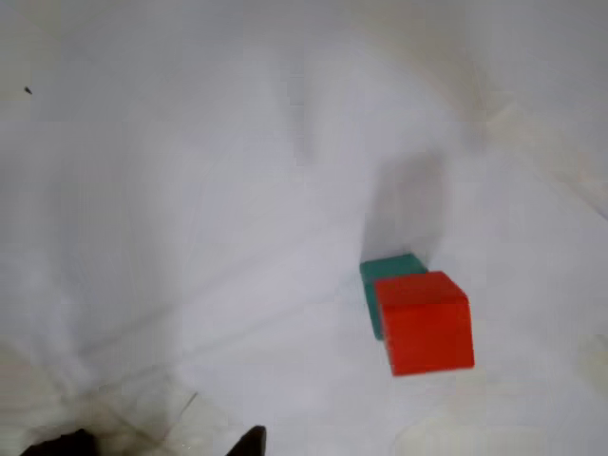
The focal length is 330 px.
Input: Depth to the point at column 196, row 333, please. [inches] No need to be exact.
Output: Somewhere near 8 in.
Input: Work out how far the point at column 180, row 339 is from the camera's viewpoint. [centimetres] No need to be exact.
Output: Somewhere near 20 cm.
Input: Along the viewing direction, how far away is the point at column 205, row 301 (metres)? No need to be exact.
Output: It's roughly 0.19 m from the lens.
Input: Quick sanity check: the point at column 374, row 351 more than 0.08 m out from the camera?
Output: yep
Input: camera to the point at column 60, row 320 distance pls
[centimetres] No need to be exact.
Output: 20 cm.
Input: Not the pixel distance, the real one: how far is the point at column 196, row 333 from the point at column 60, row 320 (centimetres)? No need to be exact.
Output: Approximately 8 cm.
